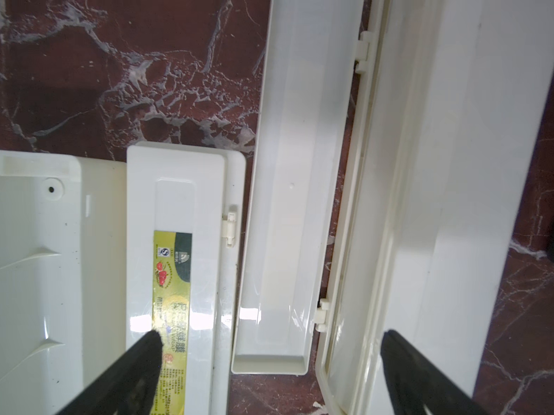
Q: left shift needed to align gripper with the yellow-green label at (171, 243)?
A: Yes.
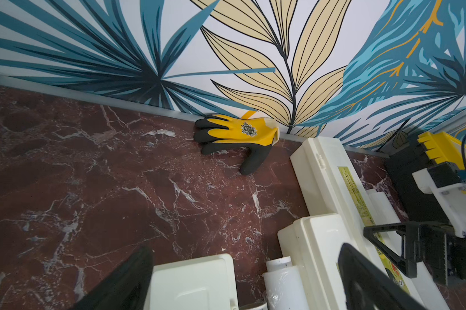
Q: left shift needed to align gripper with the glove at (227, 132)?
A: Yes.
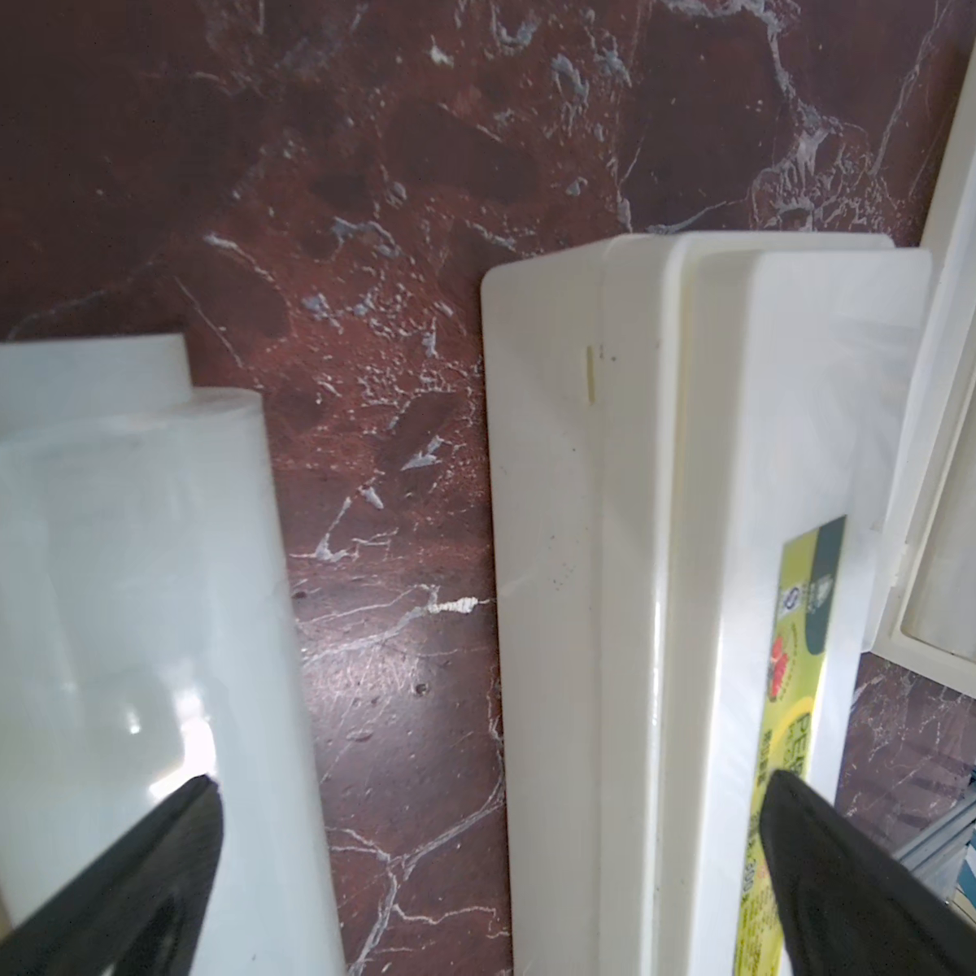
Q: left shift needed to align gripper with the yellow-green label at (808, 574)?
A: No.
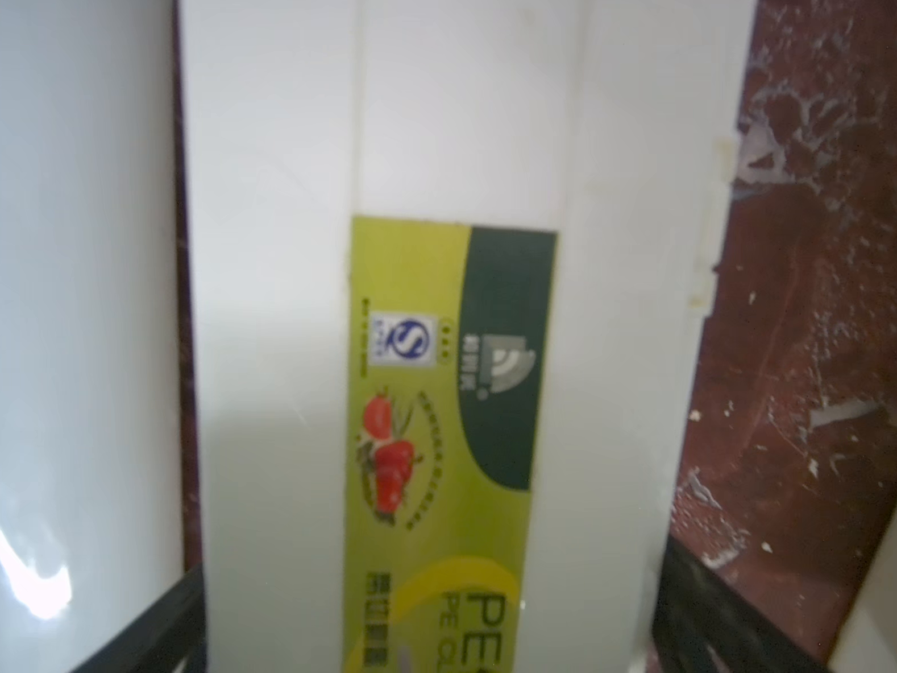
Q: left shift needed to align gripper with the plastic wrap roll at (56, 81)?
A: Yes.
